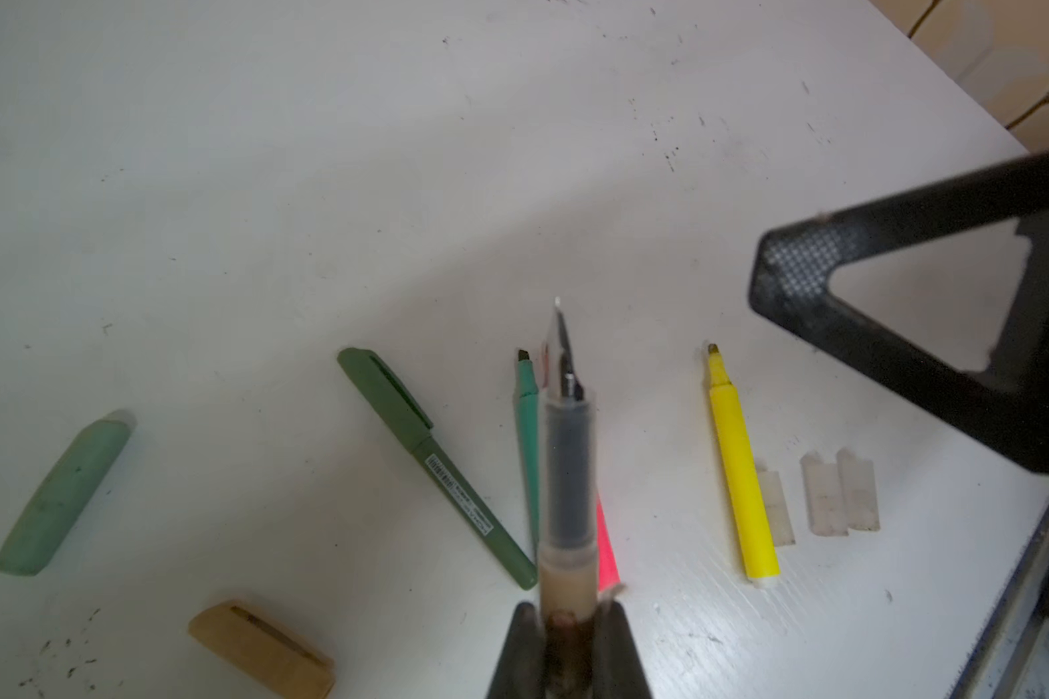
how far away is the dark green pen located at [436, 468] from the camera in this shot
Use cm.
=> 20.4 cm from the camera.
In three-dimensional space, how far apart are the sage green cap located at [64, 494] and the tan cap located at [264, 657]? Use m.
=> Roughly 0.099 m in a straight line.
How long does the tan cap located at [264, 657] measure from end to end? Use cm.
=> Around 5.7 cm, longest side.
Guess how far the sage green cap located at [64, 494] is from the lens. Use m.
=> Depth: 0.173 m.
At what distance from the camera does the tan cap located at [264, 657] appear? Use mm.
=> 170 mm from the camera.
